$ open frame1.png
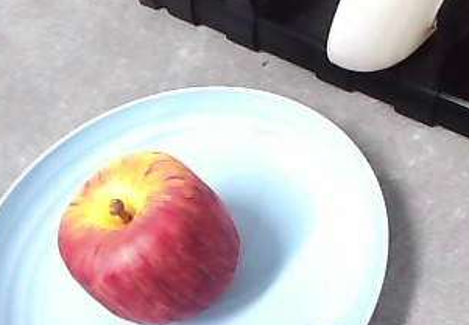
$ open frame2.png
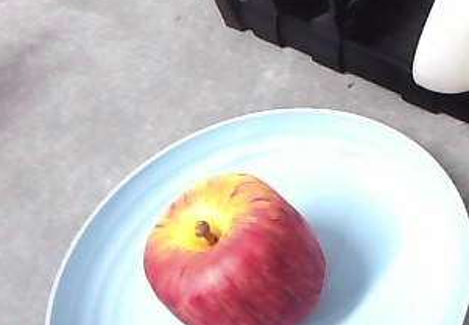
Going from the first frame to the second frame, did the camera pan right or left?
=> left
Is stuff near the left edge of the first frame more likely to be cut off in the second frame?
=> no
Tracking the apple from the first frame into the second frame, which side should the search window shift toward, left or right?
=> right
